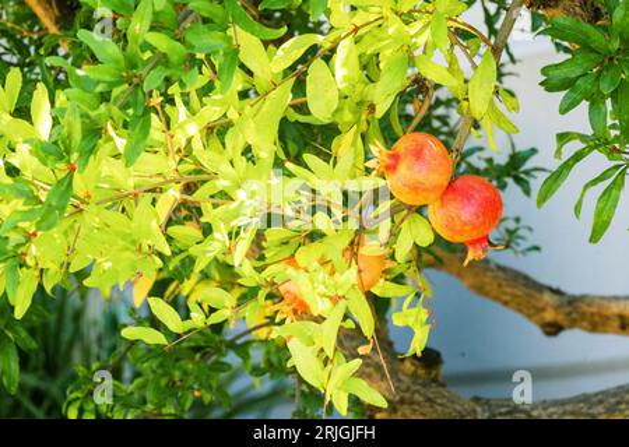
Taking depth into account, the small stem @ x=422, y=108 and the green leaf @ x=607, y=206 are 0.21 m apart.
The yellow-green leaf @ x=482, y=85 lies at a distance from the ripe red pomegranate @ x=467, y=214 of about 0.11 m.
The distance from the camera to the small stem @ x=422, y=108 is 1.57 m.
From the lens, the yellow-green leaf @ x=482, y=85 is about 1.47 m away.
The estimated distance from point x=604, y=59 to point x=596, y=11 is 0.23 m.
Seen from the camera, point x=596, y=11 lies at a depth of 1.73 m.
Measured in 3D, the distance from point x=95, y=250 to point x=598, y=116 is 0.47 m.
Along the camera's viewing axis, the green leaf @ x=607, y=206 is 1.63 m out.
